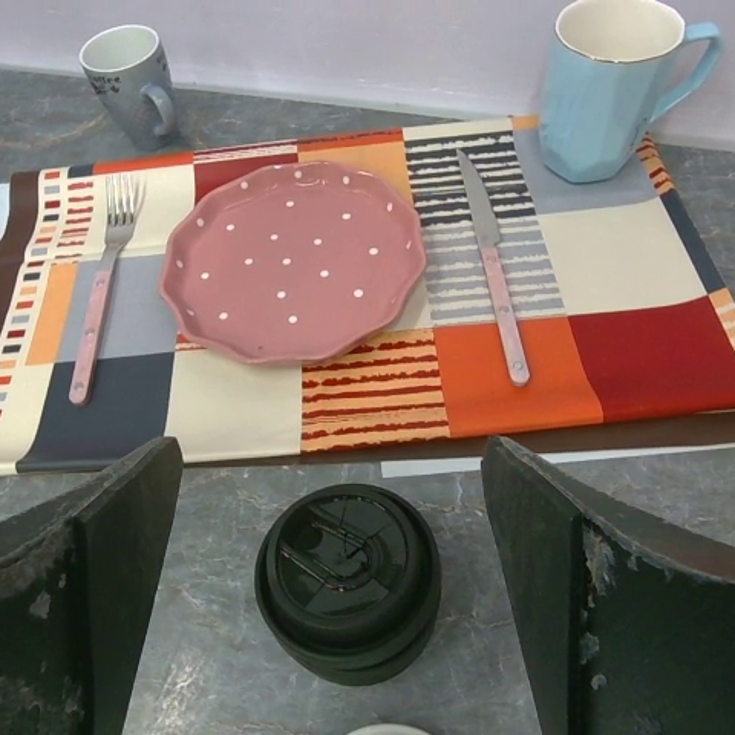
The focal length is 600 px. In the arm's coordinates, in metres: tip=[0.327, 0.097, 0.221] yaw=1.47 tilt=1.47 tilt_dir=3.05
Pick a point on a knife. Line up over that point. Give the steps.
Knife: at (483, 213)
Spot straight below the gripper: (367, 595)
Offset right in the image ≈ 0.098 m
Offset up in the image ≈ 0.294 m
Image right, in the arm's axes = (cos(yaw), sin(yaw)) = (cos(1.47), sin(1.47)) = (0.101, 0.995)
Image up, in the arm's axes = (-sin(yaw), cos(yaw)) = (-0.995, 0.101)
Move = offset right × image right + offset up × image up = 0.098 × (0.101, 0.995) + 0.294 × (-0.995, 0.101) = (-0.283, 0.127) m
Target = tip + move = (0.327, 0.097) + (-0.283, 0.127) = (0.044, 0.224) m
Length of the move = √((-0.283)² + 0.127²) = 0.310 m
Already lined up (within 0.02 m)? 0.310 ≥ 0.02, so no
